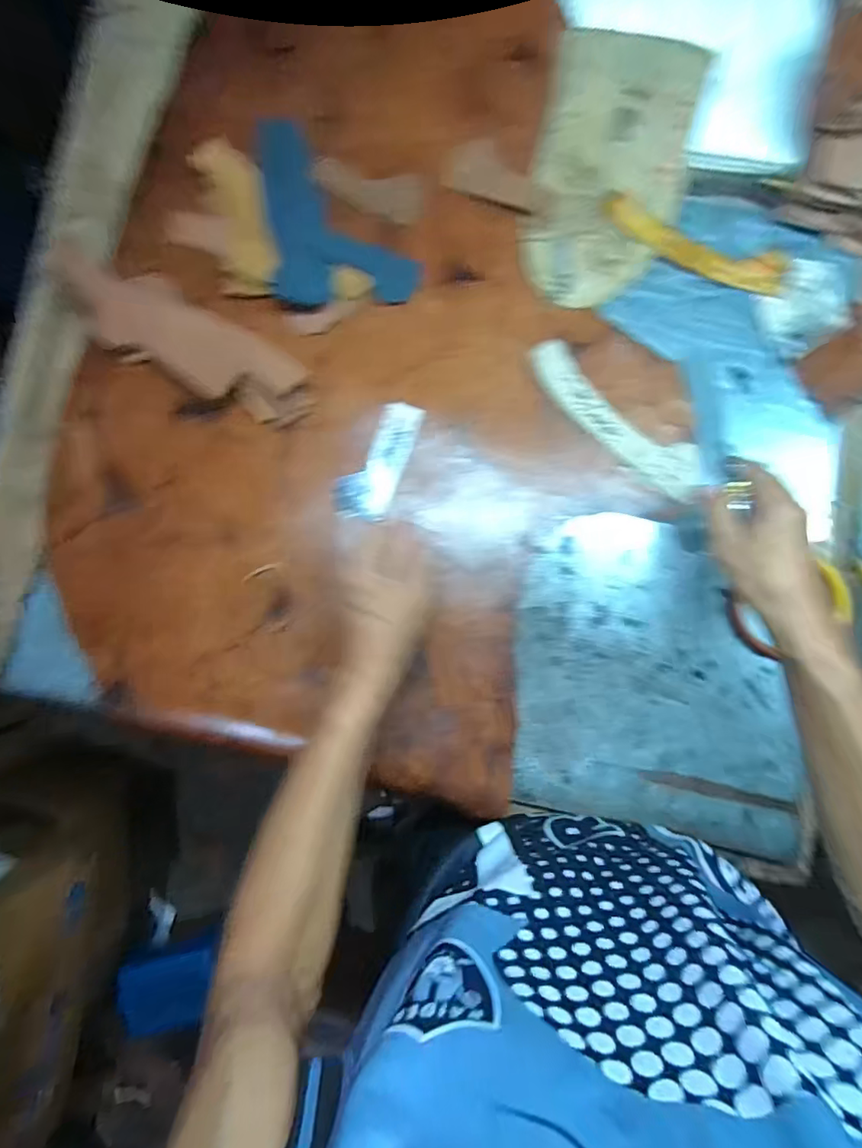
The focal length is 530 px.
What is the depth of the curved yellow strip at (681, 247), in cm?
52.8
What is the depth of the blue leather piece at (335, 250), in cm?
54.3
